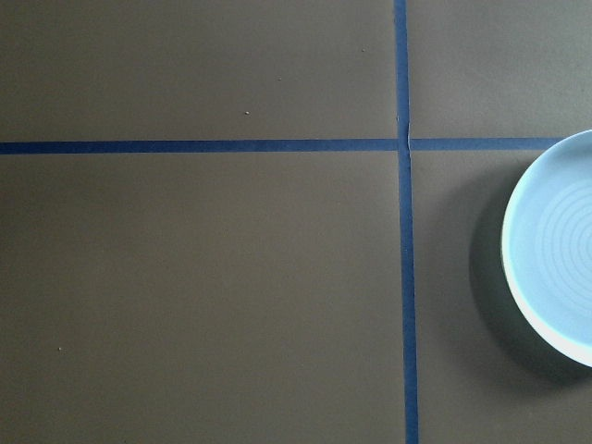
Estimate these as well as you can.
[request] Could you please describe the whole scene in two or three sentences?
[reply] A flat, brownish-grey surface is divided by dark blue lines that cross each other. A round, pale blue dish with faint concentric rings sits at the right edge, partly cut off by the frame. The rest of the surface is mostly empty apart from a few tiny specks.
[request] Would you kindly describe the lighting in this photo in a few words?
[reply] Dim and uneven, with soft shadows
[request] how far apart pixel column 430, row 132 and the pale blue plate @ column 555, row 251
[reply] 135 millimeters
[request] Estimate depth: the pale blue plate @ column 555, row 251.
[reply] 343 millimeters
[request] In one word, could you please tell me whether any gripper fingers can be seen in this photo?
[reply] No
